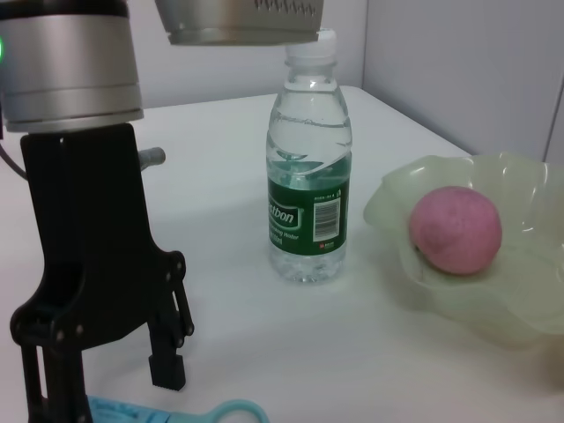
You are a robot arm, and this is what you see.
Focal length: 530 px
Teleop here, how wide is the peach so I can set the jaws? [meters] Around 0.064 m
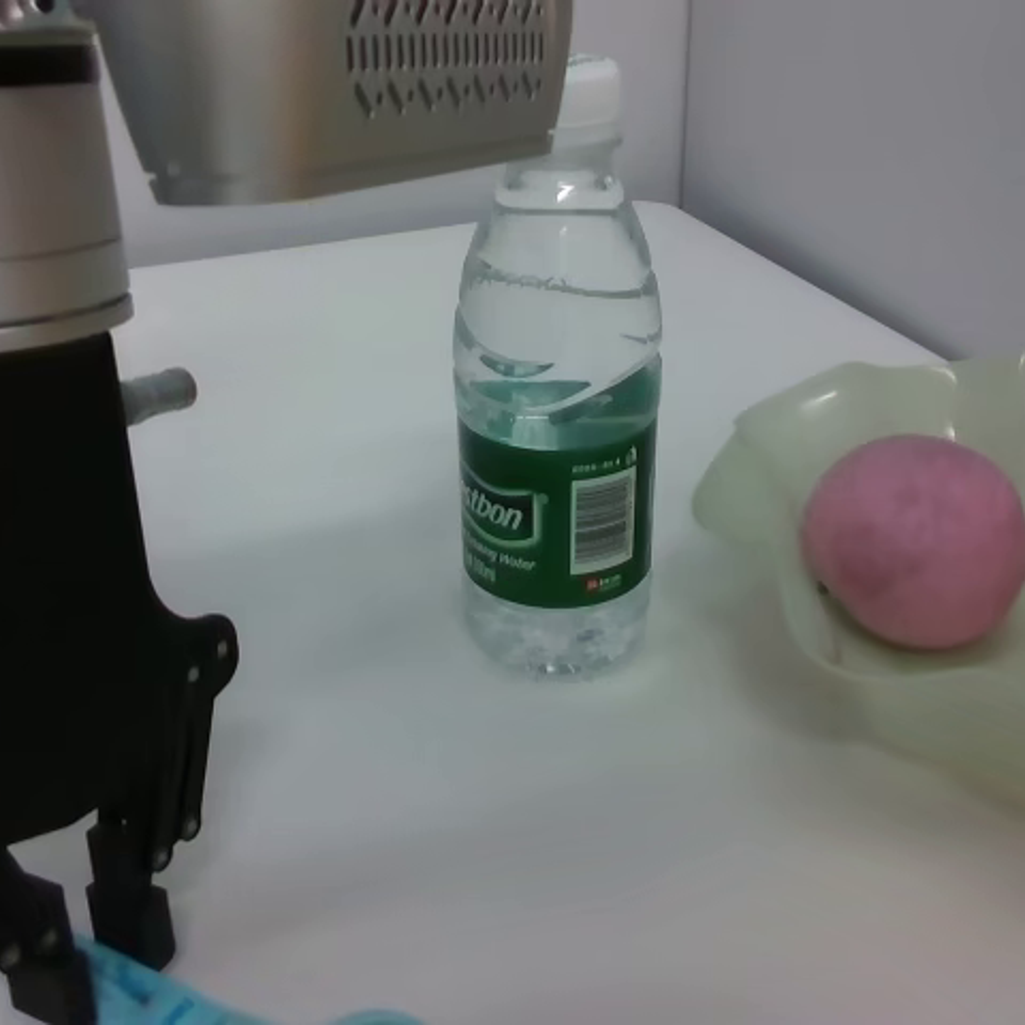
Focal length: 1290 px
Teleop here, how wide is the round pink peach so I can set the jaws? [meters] Around 0.066 m
